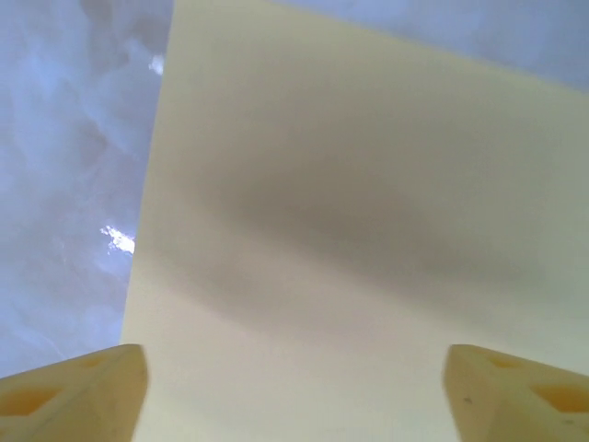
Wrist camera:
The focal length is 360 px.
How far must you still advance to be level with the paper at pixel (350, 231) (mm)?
35 millimeters more.
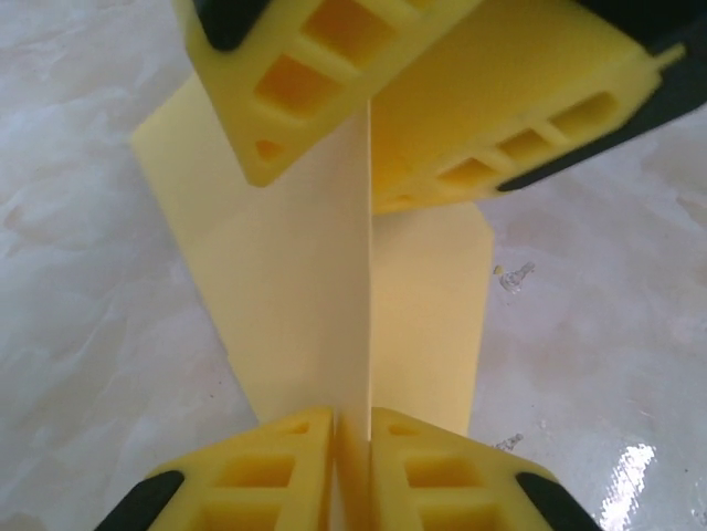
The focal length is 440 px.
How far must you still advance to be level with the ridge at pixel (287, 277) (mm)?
42 millimeters more.
